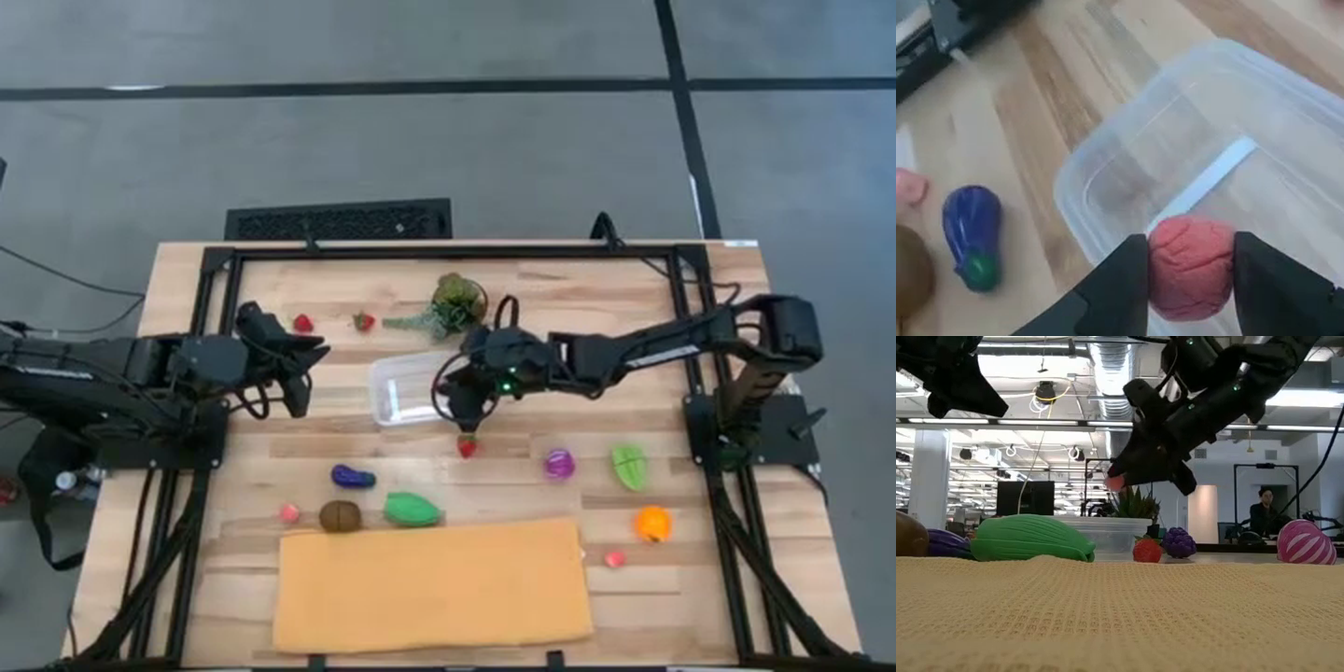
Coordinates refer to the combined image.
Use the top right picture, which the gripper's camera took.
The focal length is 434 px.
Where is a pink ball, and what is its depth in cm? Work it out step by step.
Position in the image: (1190, 266)
Opposite edges: (1191, 215), (1191, 320)
Apparent span = 320 - 215 = 105 px
Physical span ≈ 2.5 cm
Depth = focal length * physical span / apparent span = 434 * 2.5 / 105 = 10.3 cm
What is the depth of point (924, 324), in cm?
28.9
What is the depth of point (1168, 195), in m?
0.253
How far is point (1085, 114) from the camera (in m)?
0.321
